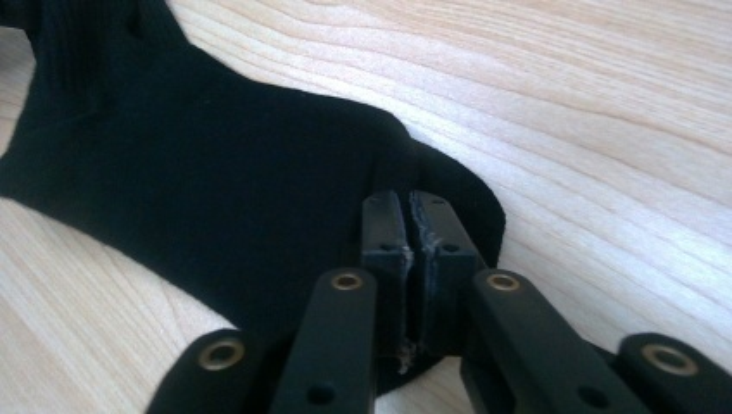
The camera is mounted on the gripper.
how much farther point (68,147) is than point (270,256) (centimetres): 4.9
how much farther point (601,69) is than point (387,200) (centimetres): 2.7
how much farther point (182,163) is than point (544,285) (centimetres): 3.5
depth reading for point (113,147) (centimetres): 15.6
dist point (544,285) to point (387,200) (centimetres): 5.3
